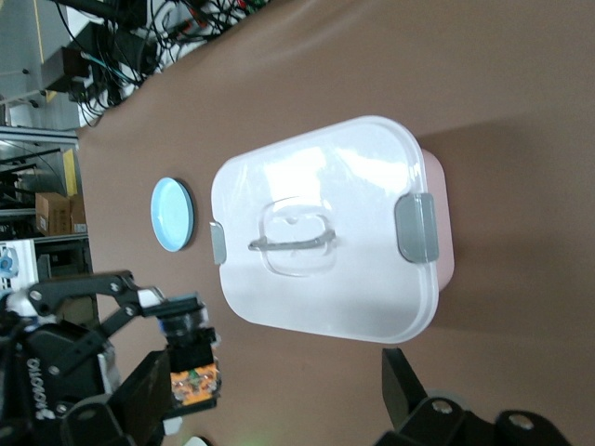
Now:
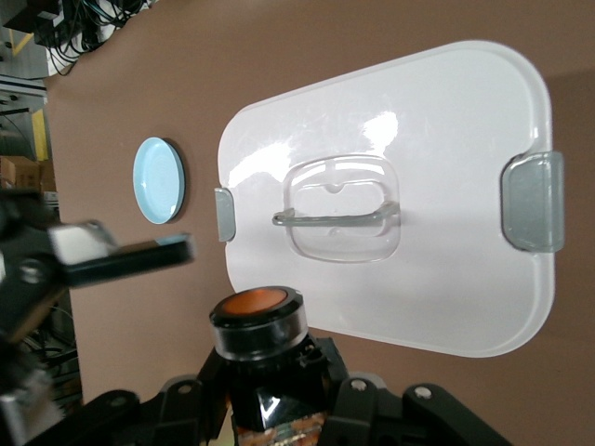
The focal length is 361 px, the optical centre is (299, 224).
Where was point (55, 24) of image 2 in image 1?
[86, 86]
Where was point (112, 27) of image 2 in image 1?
[132, 87]
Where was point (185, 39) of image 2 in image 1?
[190, 96]
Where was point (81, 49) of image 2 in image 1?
[106, 105]
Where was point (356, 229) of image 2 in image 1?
[308, 251]
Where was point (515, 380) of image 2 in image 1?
[454, 369]
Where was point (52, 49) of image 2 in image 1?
[83, 105]
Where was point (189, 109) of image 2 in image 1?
[195, 153]
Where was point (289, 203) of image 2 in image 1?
[263, 233]
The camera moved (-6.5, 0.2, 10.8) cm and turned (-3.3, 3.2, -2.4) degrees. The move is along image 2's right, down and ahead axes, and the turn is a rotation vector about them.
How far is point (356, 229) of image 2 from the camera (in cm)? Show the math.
In image 1: (308, 251)
Lens distortion: small
Corrected for the turn = (308, 251) rotated by (3.3, -3.2, 2.4) degrees = (287, 230)
Parallax in x = 287 - 356 = -69 px
Pixels from centre = 287 - 299 = -12 px
Depth = (focal length × move right - pixels from centre × move ahead) / parallax = (361 × (-6.5) - (-12) × 10.8) / (-69) = (-2346.5 - (-129.6)) / (-69) = -2216.9 / (-69) = 32.1 cm
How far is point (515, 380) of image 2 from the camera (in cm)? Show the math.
In image 1: (454, 369)
Lens distortion: small
Corrected for the turn = (454, 369) rotated by (3.3, -3.2, 2.4) degrees = (422, 348)
Parallax in x = 422 - 515 = -93 px
Pixels from centre = 422 - 299 = 123 px
Depth = (focal length × move right - pixels from centre × move ahead) / parallax = (361 × (-6.5) - 123 × 10.8) / (-93) = (-2346.5 - 1328.4) / (-93) = -3674.9 / (-93) = 39.5 cm
